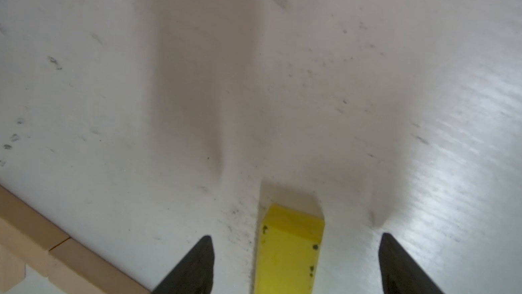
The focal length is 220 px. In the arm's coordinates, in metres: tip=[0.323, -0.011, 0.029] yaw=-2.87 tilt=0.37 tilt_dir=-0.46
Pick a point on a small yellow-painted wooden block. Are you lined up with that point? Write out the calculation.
Small yellow-painted wooden block: at (288, 271)
Where the gripper would land: (294, 240)
Offset right in the image: about -0.004 m
Offset up in the image: about -0.017 m
Image right, in the arm's axes = (cos(yaw), sin(yaw)) = (cos(-2.87), sin(-2.87)) = (-0.963, -0.268)
Image up, in the arm's axes = (-sin(yaw), cos(yaw)) = (0.268, -0.963)
Move = offset right * image right + offset up * image up = -0.004 * (-0.963, -0.268) + (-0.017) * (0.268, -0.963) = (-0.001, 0.017) m
New position = tip + move = (0.323, -0.011) + (-0.001, 0.017) = (0.322, 0.006) m
Length of the move = sqrt((-0.001)^2 + 0.017^2) = 0.017 m
Lined up (within 0.02 m)? 0.017 < 0.02, so yes
